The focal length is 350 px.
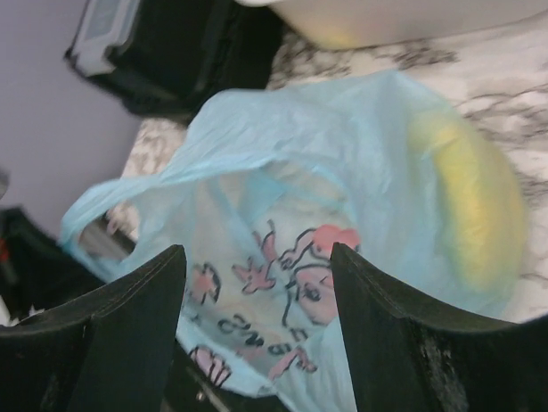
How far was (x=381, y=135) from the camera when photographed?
26.0cm

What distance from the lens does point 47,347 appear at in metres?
0.057

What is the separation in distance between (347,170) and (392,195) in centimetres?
3.6

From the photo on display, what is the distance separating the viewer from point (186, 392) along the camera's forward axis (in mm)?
475

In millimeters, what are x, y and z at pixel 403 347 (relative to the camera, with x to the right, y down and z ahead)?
(25, 28, 69)

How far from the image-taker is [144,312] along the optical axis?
0.099 meters

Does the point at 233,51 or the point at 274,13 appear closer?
the point at 233,51

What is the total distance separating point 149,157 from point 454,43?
52.9cm

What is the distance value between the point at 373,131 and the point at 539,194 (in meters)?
0.158

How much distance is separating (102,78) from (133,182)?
0.210 meters

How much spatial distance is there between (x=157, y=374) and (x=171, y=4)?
37.7 cm

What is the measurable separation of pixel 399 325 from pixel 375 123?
221mm

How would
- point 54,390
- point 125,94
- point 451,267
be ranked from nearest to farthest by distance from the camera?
1. point 54,390
2. point 451,267
3. point 125,94

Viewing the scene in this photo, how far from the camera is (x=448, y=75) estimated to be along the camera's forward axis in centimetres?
35.7

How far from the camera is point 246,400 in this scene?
16.61 inches

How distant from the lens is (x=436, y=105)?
10.83 inches

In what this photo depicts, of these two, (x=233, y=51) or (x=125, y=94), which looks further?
(x=125, y=94)

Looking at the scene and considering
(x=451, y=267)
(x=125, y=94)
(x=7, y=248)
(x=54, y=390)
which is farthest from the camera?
(x=125, y=94)

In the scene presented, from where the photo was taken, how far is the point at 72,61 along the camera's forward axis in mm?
431

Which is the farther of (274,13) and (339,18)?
(274,13)

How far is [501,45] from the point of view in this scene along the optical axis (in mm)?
333

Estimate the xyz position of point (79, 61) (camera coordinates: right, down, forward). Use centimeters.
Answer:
(-23.5, -17.4, 41.7)

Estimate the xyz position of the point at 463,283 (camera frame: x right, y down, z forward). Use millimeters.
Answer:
(143, 58, 263)
